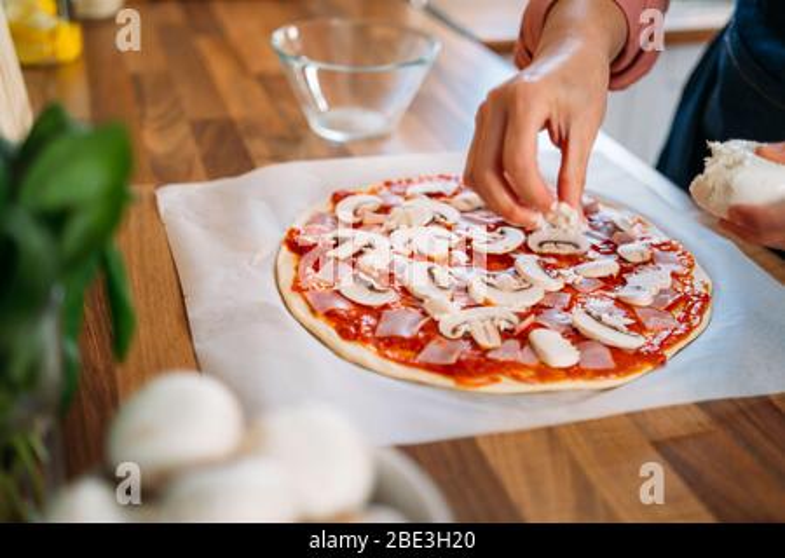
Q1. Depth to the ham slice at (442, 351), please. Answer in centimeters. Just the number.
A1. 90.9

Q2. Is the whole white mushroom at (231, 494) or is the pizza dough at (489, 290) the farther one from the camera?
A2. pizza dough

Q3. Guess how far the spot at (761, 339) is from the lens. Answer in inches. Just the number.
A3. 37.0

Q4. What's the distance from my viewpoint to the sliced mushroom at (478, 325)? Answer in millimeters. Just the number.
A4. 929

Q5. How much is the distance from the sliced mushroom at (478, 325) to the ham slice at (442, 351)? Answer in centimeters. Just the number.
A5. 3.6

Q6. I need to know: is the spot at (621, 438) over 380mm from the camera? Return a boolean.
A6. True

